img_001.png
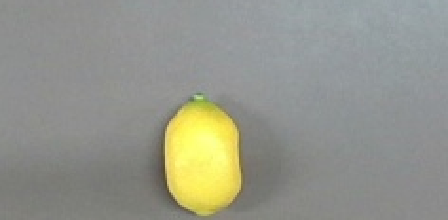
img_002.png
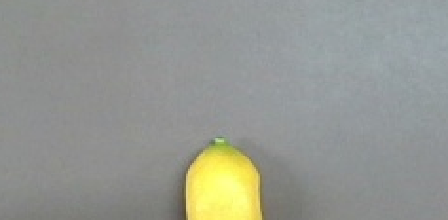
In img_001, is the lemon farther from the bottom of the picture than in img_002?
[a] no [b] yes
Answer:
[b]
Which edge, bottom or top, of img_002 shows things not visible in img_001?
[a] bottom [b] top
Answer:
[b]
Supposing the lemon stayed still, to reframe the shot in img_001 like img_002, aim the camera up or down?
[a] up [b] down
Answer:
[a]
